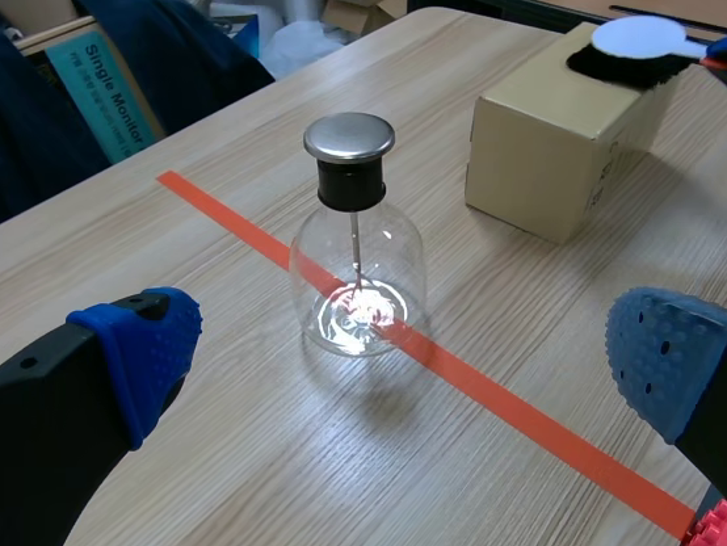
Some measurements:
Input: Which one is farther, camera-wise: pixel (471, 517) or pixel (403, 5)?
Output: pixel (403, 5)
Input: Between pixel (471, 517) and pixel (403, 5), how far is it? (Unit: meters) Just the number.
Output: 2.269
Input: Say which is more distant from the camera: pixel (40, 423) or pixel (163, 160).
Output: pixel (163, 160)
Input: Where along the depth axis is pixel (369, 474), counting from the camera? (Unit: meters) Just the number.
Output: 0.304
Input: Is pixel (512, 399) or pixel (356, 542) the nearer one?
Output: pixel (356, 542)
